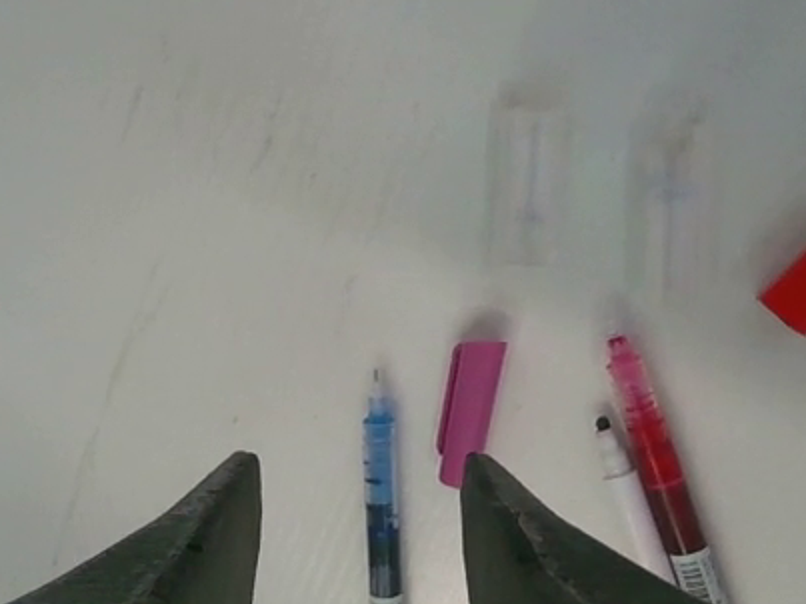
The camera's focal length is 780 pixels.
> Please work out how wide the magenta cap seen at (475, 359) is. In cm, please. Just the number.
1.3
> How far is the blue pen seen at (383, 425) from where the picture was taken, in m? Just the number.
0.222
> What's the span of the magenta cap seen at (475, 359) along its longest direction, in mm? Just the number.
41
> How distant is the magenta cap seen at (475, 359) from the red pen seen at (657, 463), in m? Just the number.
0.053
